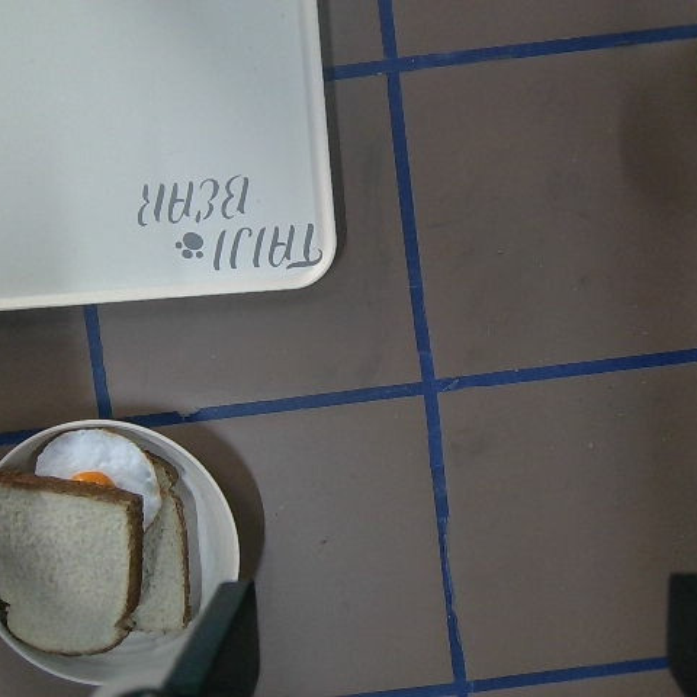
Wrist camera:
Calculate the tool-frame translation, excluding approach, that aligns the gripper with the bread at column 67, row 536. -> left by 0.253 m / down by 0.109 m
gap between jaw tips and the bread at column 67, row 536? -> 0.410 m
